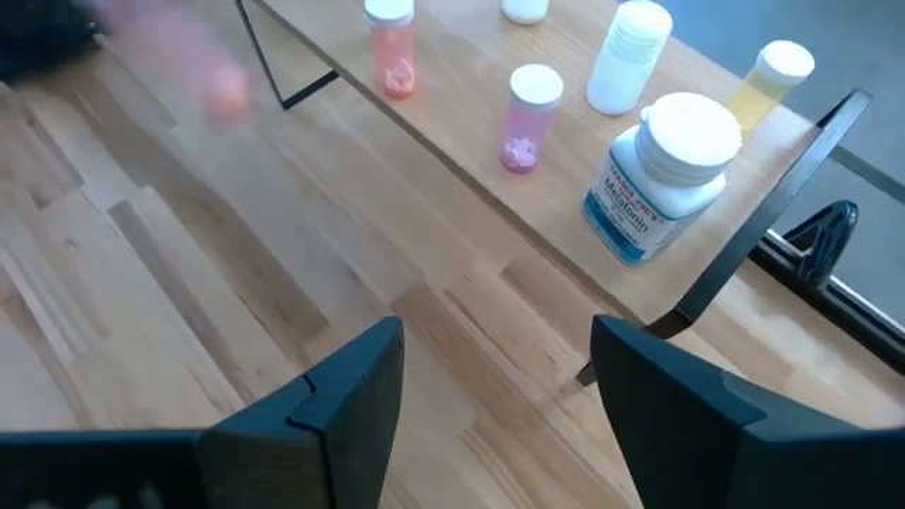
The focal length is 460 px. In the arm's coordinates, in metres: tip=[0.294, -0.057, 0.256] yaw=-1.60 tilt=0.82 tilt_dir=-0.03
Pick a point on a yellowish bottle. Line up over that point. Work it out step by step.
Yellowish bottle: pixel (777, 82)
Going straight down, the gripper lands at: (476, 438)
Gap right in the picture ≈ 0.157 m
Gap up in the picture ≈ 0.159 m
Picture right, in the arm's axes = (cos(yaw), sin(yaw)) = (cos(-1.60), sin(-1.60)) = (-0.029, -1.000)
Picture up, in the arm's axes = (-sin(yaw), cos(yaw)) = (1.000, -0.029)
Move = gap right × picture right + gap up × picture up = 0.157 × (-0.029, -1.000) + 0.159 × (1.000, -0.029) = (0.154, -0.162) m
New position = tip + move = (0.294, -0.057) + (0.154, -0.162) = (0.448, -0.219) m
Length of the move = √(0.154² + (-0.162)²) = 0.224 m
Lined up to begin with (within 0.02 m)? 0.224 ≥ 0.02, so no
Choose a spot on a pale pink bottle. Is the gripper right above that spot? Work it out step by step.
Pale pink bottle: pixel (528, 116)
Going straight down, the gripper lands at: (476, 438)
Gap right in the picture ≈ 0.023 m
Gap up in the picture ≈ 0.135 m
Picture right, in the arm's axes = (cos(yaw), sin(yaw)) = (cos(-1.60), sin(-1.60)) = (-0.029, -1.000)
Picture up, in the arm's axes = (-sin(yaw), cos(yaw)) = (1.000, -0.029)
Move = gap right × picture right + gap up × picture up = 0.023 × (-0.029, -1.000) + 0.135 × (1.000, -0.029) = (0.134, -0.027) m
New position = tip + move = (0.294, -0.057) + (0.134, -0.027) = (0.428, -0.084) m
Length of the move = √(0.134² + (-0.027)²) = 0.137 m
Lined up (within 0.02 m)? 0.137 ≥ 0.02, so no
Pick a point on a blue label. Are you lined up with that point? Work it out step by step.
Blue label: pixel (635, 209)
Going straight down, the gripper lands at: (476, 438)
Gap right in the picture ≈ 0.073 m
Gap up in the picture ≈ 0.085 m
Picture right, in the arm's axes = (cos(yaw), sin(yaw)) = (cos(-1.60), sin(-1.60)) = (-0.029, -1.000)
Picture up, in the arm's axes = (-sin(yaw), cos(yaw)) = (1.000, -0.029)
Move = gap right × picture right + gap up × picture up = 0.073 × (-0.029, -1.000) + 0.085 × (1.000, -0.029) = (0.083, -0.075) m
New position = tip + move = (0.294, -0.057) + (0.083, -0.075) = (0.377, -0.132) m
Length of the move = √(0.083² + (-0.075)²) = 0.112 m
Lined up (within 0.02 m)? 0.112 ≥ 0.02, so no
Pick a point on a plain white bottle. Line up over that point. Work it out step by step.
Plain white bottle: pixel (627, 53)
Going straight down, the gripper lands at: (476, 438)
Gap right in the picture ≈ 0.083 m
Gap up in the picture ≈ 0.185 m
Picture right, in the arm's axes = (cos(yaw), sin(yaw)) = (cos(-1.60), sin(-1.60)) = (-0.029, -1.000)
Picture up, in the arm's axes = (-sin(yaw), cos(yaw)) = (1.000, -0.029)
Move = gap right × picture right + gap up × picture up = 0.083 × (-0.029, -1.000) + 0.185 × (1.000, -0.029) = (0.183, -0.088) m
New position = tip + move = (0.294, -0.057) + (0.183, -0.088) = (0.477, -0.145) m
Length of the move = √(0.183² + (-0.088)²) = 0.203 m
Lined up to begin with (within 0.02 m)? 0.203 ≥ 0.02, so no
